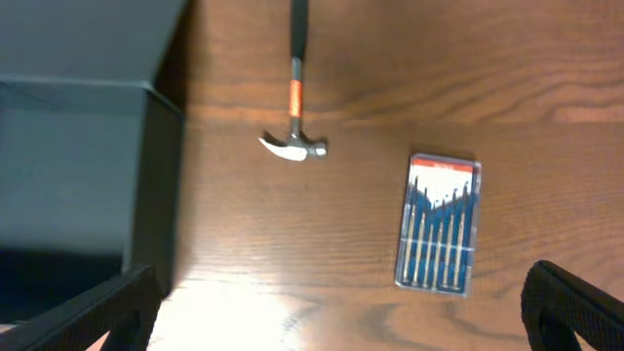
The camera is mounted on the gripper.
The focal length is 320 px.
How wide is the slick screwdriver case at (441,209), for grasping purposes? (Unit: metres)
About 0.074 metres, judging by the image.

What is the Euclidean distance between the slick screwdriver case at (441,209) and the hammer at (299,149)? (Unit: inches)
I get 6.1 inches.

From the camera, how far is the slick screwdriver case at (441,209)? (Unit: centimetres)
31.9 centimetres or so.

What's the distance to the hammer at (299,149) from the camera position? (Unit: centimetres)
Around 32.2 centimetres.

